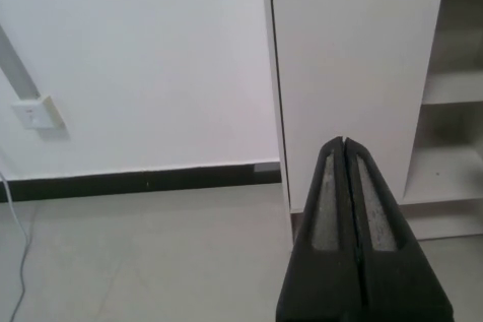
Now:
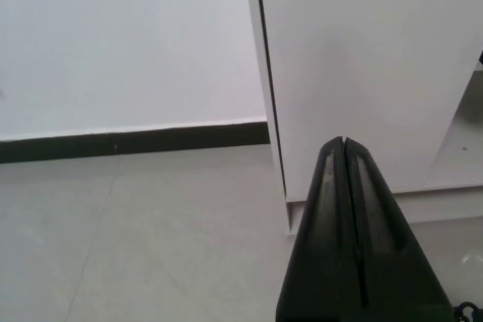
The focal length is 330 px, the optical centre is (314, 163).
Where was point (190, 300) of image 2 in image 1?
[208, 304]
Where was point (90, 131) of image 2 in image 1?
[131, 169]
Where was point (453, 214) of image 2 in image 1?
[433, 233]
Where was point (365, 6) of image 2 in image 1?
[345, 56]
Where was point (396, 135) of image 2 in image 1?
[375, 151]
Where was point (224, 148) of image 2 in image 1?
[239, 185]
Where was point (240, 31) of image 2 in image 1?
[259, 89]
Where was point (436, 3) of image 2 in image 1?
[390, 54]
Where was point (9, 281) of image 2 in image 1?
[52, 290]
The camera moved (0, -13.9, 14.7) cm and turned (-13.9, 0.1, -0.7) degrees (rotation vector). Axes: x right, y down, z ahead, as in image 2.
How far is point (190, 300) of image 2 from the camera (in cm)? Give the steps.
Same point in image 1: (208, 304)
Lens distortion: small
With the camera's turn undone = (208, 304) rotated by (13.9, -0.1, 0.7) degrees = (213, 216)
Parallax in y = 216 - 300 = -84 px
Pixels from centre = 216 - 163 = 53 px
Depth = (focal length * move down - pixels from centre * move ahead) / parallax = (330 * (-13.9) - 53 * 14.7) / (-84) = (-4587 - 779.1) / (-84) = -5366.1 / (-84) = 63.9 cm
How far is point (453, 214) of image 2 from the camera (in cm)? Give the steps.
Same point in image 1: (433, 233)
Lens distortion: small
With the camera's turn undone = (433, 233) rotated by (13.9, -0.1, 0.7) degrees = (429, 153)
Parallax in y = 153 - 214 = -61 px
Pixels from centre = 153 - 163 = -10 px
Depth = (focal length * move down - pixels from centre * move ahead) / parallax = (330 * (-13.9) - (-10) * 14.7) / (-61) = (-4587 - (-147)) / (-61) = -4440 / (-61) = 72.8 cm
